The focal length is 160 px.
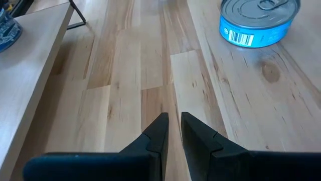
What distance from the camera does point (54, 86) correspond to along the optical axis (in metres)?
0.252

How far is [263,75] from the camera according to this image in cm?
18.2

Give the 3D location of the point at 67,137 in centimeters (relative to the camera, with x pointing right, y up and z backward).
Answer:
(-11.5, -5.6, -19.8)

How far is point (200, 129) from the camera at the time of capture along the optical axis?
0.254ft

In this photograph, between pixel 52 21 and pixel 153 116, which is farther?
pixel 52 21

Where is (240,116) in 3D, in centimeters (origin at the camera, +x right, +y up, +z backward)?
(8.0, -2.5, -16.5)

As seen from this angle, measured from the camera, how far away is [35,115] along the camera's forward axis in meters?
0.229

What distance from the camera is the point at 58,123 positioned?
0.212m

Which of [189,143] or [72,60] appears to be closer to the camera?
[189,143]

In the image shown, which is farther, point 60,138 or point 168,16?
point 168,16

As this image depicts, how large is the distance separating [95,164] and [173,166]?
0.134 meters

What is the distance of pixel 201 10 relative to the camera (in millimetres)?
268

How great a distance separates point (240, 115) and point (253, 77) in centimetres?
5.1

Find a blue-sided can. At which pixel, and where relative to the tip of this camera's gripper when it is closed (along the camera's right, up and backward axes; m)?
(255,22), offset (0.098, 0.098, -0.075)

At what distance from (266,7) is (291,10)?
0.025 meters

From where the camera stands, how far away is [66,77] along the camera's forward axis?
10.09 inches

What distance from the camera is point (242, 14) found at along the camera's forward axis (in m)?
0.197
